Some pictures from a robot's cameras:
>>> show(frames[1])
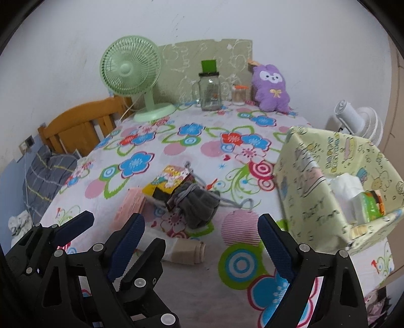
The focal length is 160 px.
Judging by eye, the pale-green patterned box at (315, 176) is 11 centimeters from the camera.
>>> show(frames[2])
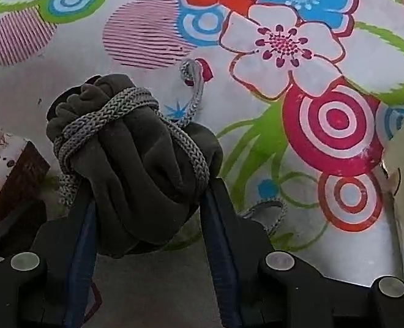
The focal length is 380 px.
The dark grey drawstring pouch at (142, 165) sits 11 centimeters from the camera.
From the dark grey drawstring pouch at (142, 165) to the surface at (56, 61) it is 12 centimeters.
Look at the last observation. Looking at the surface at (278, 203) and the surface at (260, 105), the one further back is the surface at (260, 105).
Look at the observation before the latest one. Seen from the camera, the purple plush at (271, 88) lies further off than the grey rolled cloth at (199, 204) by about 27 centimeters.
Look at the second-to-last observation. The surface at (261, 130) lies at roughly 38 centimeters from the camera.
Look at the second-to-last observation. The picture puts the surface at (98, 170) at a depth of 32 centimeters.
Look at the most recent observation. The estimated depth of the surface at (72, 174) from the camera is 12 centimeters.
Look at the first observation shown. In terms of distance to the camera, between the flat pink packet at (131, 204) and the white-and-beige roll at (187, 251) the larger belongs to the flat pink packet.
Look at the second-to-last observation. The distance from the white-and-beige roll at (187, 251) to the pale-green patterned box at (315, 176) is 15 centimeters.
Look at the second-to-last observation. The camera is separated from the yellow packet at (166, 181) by 23 centimeters.
